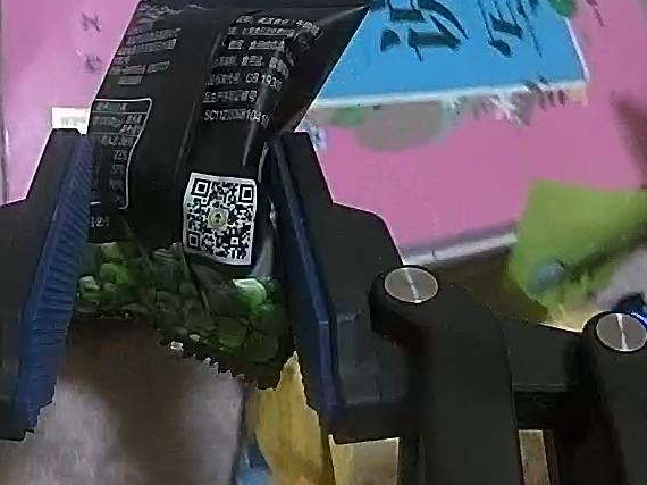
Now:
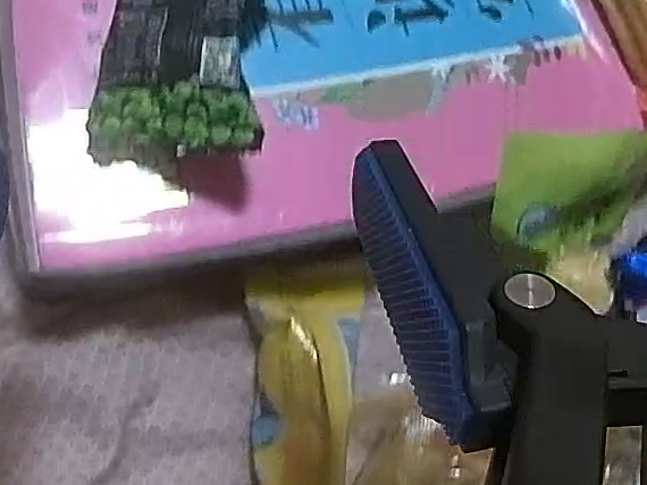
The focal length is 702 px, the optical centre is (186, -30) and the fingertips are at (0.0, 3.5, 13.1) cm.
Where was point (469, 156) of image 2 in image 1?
[474, 196]
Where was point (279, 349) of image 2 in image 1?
[279, 399]
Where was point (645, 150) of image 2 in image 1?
out of view
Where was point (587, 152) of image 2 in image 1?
[600, 209]
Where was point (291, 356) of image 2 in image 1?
[290, 407]
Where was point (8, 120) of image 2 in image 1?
out of view
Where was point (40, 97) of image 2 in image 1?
[25, 81]
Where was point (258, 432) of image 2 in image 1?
[244, 483]
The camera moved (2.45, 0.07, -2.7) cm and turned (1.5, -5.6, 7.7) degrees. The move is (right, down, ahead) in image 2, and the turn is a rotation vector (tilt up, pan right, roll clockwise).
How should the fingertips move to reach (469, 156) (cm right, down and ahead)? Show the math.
Same point in image 1: (474, 196)
Lens distortion: significant, but it mostly cancels in the depth
With the camera's turn undone = (474, 196) rotated by (-1.5, 5.6, -7.7) degrees = (592, 180)
Disparity in x = 592 - 469 = 123 px
Pixels from centre = 592 - 186 = 406 px
Depth = (focal length * move right - pixels from centre * move ahead) / disparity = (702 * 2.45 - 406 * (-2.7)) / 123 = (1719.9 - (-1096.2)) / 123 = 2816.1 / 123 = 22.9 cm
Right of the camera ~ 10.0 cm
Down from the camera ~ 6.6 cm
Offset = (right, down, depth) - fingertips = (10.0, 6.6, 22.9) - (0.0, 3.5, 13.1) = (10.0, 3.1, 9.8) cm
Between the fingers? no
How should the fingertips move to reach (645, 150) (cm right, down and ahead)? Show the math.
Same point in image 1: out of view, so can't triangulate
Depth ~ 19.2 cm
Right of the camera ~ 15.3 cm
Down from the camera ~ 6.0 cm
Offset = (right, down, depth) - fingertips = (15.3, 6.0, 19.2) - (0.0, 3.5, 13.1) = (15.3, 2.5, 6.1) cm
Between the fingers? no
